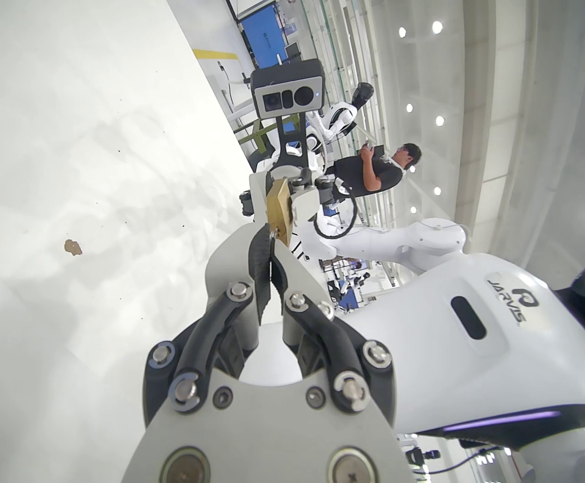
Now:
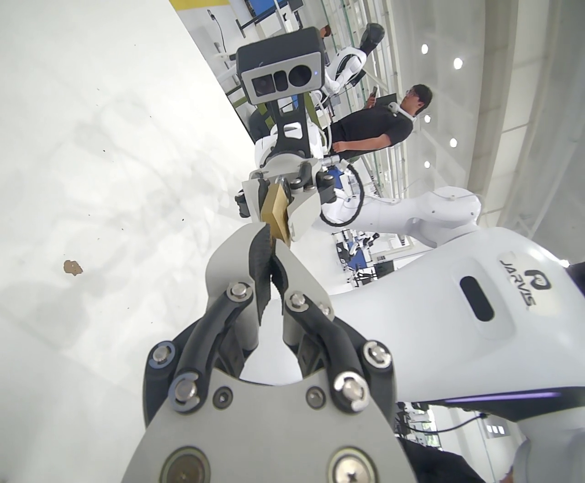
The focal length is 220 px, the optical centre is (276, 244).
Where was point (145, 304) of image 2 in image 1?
[137, 299]
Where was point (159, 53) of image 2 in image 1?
[176, 83]
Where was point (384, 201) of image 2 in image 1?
[375, 229]
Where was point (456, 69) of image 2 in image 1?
[438, 125]
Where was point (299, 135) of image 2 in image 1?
[299, 153]
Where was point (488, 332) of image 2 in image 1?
[482, 350]
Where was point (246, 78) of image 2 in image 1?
[258, 94]
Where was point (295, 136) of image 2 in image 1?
[296, 153]
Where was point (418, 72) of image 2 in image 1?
[404, 128]
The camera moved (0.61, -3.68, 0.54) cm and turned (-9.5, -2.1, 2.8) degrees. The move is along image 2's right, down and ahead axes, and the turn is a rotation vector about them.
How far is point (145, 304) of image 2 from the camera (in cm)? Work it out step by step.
In image 1: (137, 299)
Lens distortion: small
Corrected for the turn = (137, 299) rotated by (9.5, 2.1, -2.8) degrees = (154, 267)
Parallax in y = 267 - 304 = -37 px
Pixels from centre = 267 - 244 = 23 px
Depth = (focal length * move down - pixels from centre * move ahead) / parallax = (220 * (-3.68) - 23 * 0.54) / (-37) = (-809.6 - 12.42) / (-37) = -822.02 / (-37) = 22.2 cm
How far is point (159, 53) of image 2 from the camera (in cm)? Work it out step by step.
In image 1: (176, 83)
Lens distortion: too large to triangulate
Depth ≈ 34.4 cm
